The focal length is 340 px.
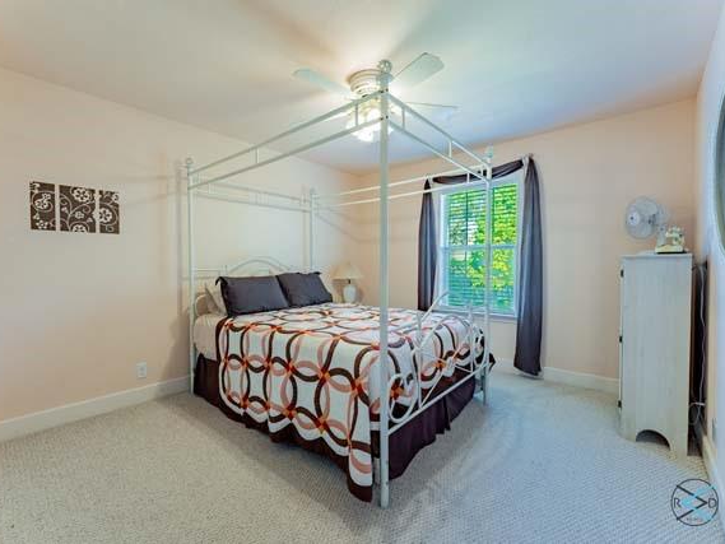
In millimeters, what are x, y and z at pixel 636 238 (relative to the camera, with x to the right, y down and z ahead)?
(2277, -276, 2911)

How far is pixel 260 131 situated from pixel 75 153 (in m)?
1.46

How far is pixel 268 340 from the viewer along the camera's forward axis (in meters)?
2.22

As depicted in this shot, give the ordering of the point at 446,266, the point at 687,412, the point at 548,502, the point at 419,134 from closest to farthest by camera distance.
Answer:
the point at 548,502 → the point at 687,412 → the point at 419,134 → the point at 446,266

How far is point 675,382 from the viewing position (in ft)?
6.94

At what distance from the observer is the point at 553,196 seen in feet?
10.9

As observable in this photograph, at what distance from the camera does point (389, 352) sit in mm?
1808

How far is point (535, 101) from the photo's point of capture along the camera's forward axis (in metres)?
2.69

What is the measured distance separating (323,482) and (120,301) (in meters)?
2.12

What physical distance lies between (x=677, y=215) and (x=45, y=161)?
4759 mm

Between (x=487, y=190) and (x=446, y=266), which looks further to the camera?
(x=446, y=266)

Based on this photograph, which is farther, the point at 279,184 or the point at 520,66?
the point at 279,184

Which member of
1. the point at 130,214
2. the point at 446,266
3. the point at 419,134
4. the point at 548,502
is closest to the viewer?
the point at 548,502

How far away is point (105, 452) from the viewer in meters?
2.00

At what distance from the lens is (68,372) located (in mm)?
2383

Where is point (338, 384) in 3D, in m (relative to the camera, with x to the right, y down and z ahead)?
(-0.13, 0.59, 1.79)

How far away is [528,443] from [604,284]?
1.72m

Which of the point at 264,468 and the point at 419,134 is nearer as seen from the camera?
the point at 264,468

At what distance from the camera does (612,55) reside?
6.96 feet

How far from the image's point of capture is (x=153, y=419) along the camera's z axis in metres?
2.44

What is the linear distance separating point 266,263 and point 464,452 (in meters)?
2.60

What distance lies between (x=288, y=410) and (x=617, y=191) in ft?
10.6

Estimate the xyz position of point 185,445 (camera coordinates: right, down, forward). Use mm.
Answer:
(-1137, 1107, 2116)
